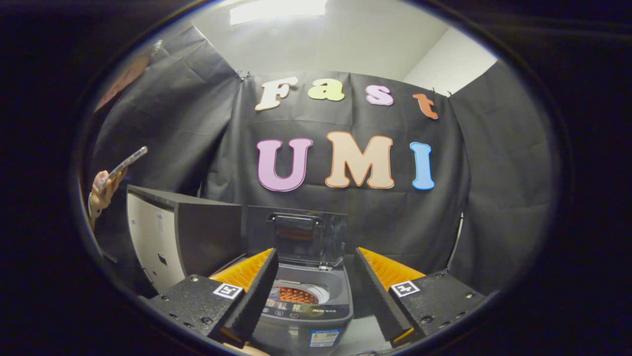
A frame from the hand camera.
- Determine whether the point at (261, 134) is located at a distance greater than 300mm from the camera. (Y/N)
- Y.
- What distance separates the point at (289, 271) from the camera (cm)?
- About 46.7cm.
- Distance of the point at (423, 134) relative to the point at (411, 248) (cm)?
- About 74.9cm.
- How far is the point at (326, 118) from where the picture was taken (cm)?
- About 80.7cm.
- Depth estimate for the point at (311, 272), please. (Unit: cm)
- About 46.9cm.
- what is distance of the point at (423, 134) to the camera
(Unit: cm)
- About 77.7cm.
